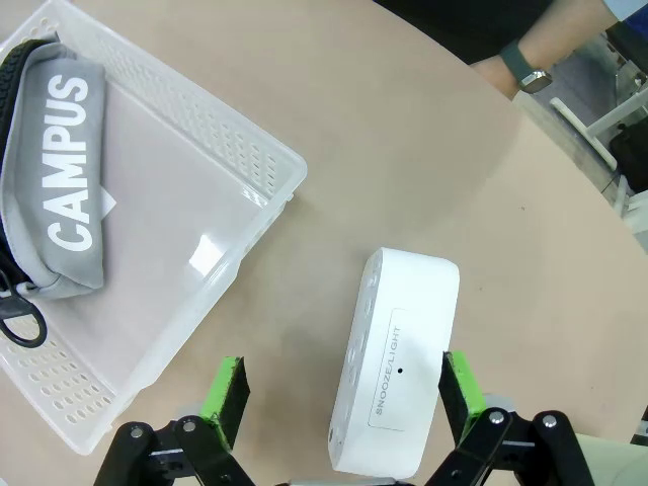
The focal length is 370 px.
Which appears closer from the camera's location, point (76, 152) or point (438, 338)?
point (438, 338)

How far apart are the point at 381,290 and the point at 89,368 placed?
8.75 inches

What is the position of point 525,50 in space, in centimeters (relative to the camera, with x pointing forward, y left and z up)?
(30.8, -21.5, 21.5)

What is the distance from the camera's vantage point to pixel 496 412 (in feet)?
0.30

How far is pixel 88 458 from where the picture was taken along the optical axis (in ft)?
0.70

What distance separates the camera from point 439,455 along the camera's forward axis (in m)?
0.25

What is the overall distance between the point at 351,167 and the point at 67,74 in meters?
0.26

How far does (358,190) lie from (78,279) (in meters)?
0.21

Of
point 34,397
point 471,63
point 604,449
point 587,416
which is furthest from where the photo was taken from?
point 471,63

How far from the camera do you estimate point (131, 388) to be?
16.8 centimetres

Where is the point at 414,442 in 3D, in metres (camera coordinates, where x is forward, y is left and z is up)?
(0.181, -0.050, -0.107)

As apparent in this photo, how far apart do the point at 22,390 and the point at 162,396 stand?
0.341ft

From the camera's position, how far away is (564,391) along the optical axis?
0.27 m

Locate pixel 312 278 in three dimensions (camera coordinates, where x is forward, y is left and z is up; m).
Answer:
(0.260, 0.009, -0.020)

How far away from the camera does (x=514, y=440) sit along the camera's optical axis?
0.275 feet

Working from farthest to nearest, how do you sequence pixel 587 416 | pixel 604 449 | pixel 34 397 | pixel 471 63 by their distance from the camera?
pixel 471 63, pixel 587 416, pixel 604 449, pixel 34 397

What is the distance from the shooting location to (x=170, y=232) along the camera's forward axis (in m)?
0.25

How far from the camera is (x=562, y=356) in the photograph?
0.902 feet

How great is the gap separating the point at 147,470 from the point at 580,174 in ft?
1.38

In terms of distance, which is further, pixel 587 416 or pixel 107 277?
pixel 587 416

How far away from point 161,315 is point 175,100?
0.499 feet

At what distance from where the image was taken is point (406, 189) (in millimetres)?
282

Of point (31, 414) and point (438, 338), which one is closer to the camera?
point (438, 338)
